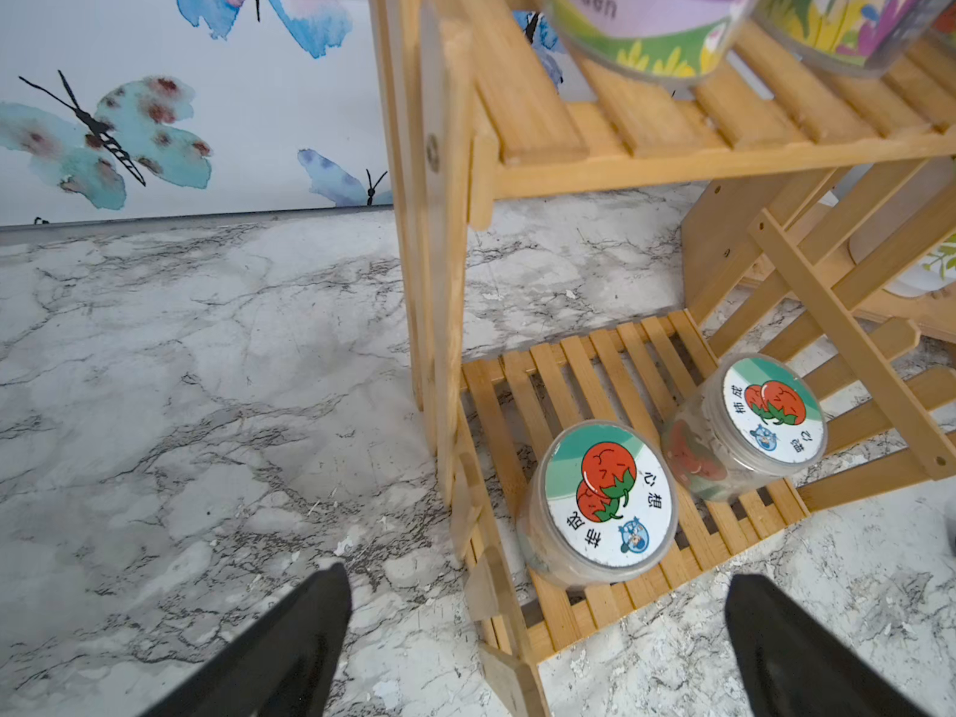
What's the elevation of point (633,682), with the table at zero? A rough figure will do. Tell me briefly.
It's 0 cm up.
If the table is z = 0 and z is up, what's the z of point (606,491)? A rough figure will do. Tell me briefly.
Its height is 11 cm.
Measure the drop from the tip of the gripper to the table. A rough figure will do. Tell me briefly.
The tips are 22 cm up.
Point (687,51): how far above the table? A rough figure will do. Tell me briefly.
Its height is 29 cm.
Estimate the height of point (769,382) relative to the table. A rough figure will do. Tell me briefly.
Its height is 11 cm.
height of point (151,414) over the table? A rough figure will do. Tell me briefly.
It's 0 cm up.
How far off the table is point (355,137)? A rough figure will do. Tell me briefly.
It's 6 cm up.
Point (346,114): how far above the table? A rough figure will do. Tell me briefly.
It's 8 cm up.
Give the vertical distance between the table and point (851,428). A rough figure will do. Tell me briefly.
Its height is 10 cm.
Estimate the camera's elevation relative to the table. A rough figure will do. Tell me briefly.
The camera is at 33 cm.
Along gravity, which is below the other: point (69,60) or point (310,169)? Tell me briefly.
Point (310,169) is lower.
